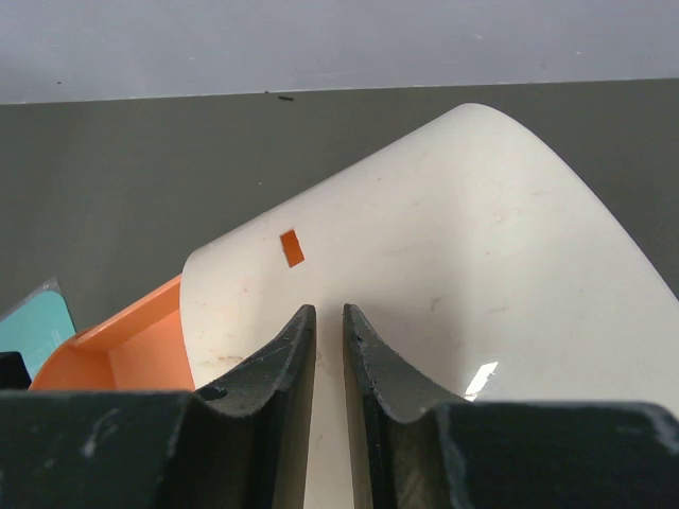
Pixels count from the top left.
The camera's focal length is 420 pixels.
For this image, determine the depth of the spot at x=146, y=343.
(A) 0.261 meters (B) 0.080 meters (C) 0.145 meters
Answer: A
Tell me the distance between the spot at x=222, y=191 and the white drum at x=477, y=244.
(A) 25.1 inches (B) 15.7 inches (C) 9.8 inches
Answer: B
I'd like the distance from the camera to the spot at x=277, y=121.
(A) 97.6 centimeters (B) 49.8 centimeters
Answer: B
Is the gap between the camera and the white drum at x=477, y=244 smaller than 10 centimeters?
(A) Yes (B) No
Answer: B
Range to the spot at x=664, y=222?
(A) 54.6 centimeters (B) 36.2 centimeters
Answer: B
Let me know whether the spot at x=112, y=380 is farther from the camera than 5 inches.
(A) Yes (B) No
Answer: A
